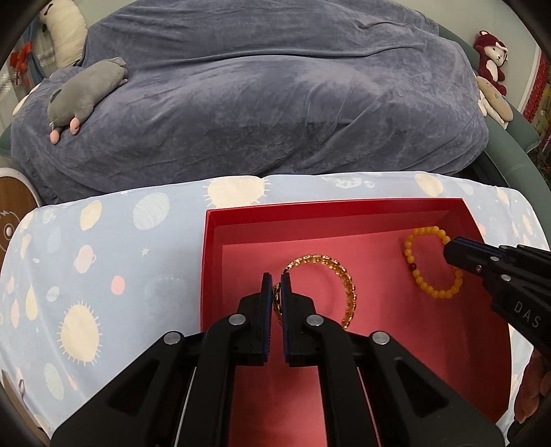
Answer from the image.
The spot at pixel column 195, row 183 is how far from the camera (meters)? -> Looks like 0.219 m.
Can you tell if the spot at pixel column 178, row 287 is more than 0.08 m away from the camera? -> yep
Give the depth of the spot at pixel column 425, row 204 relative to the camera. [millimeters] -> 156 mm, roughly.
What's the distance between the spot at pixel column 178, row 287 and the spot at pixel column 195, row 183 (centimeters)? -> Looks like 11.5 cm.
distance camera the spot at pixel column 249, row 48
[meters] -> Estimated at 0.655 m.
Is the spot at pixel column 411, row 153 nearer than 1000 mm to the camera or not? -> yep
